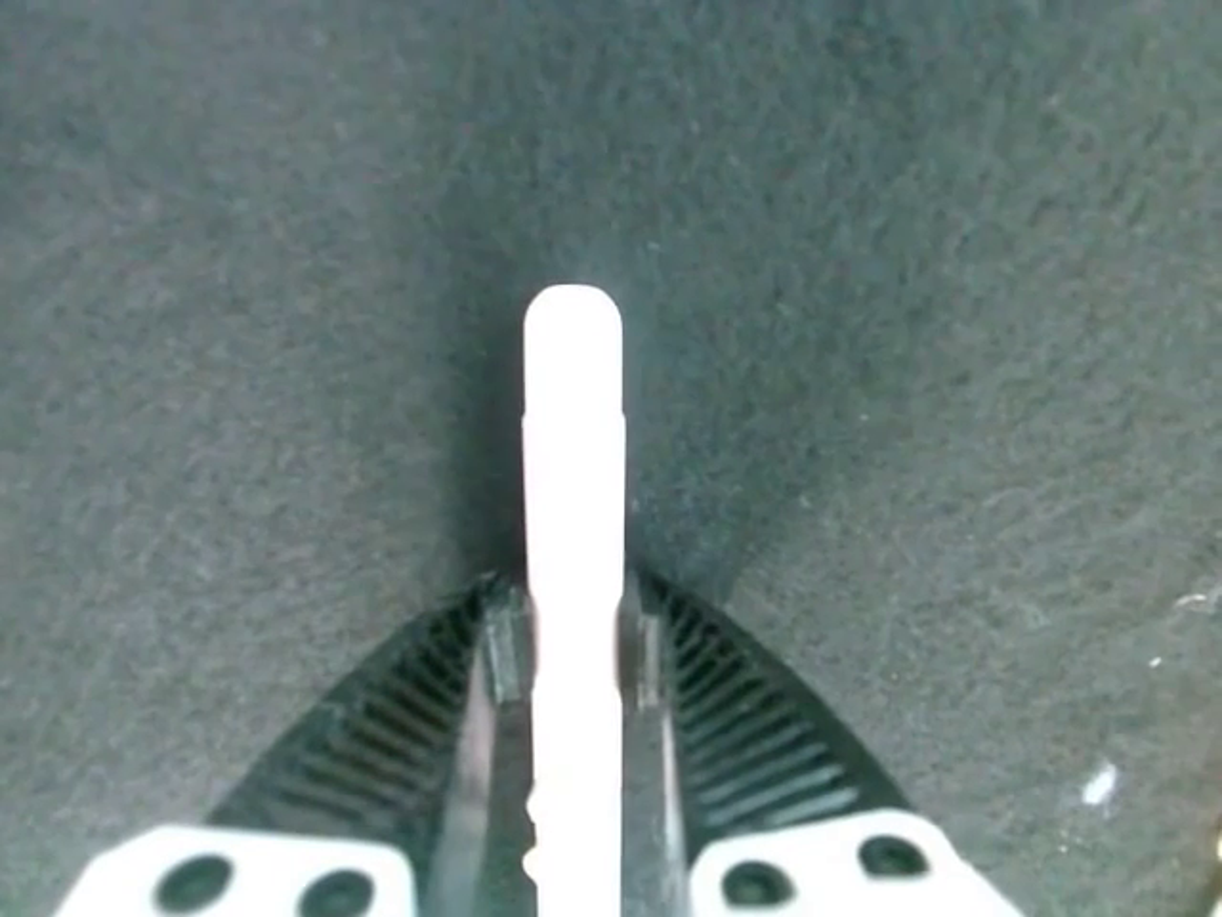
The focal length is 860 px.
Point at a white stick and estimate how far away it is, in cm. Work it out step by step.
Location: (575, 335)
Opposite edges: (533, 600), (619, 600)
Apparent size = 619 - 533 = 86 px
Real size ≈ 1.3 cm
Distance from the camera = focal length · real size / apparent size = 860 · 1.3 / 86 = 13.0 cm
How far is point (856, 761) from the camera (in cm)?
9.1
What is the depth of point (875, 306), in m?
0.126
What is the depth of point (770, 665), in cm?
10.7
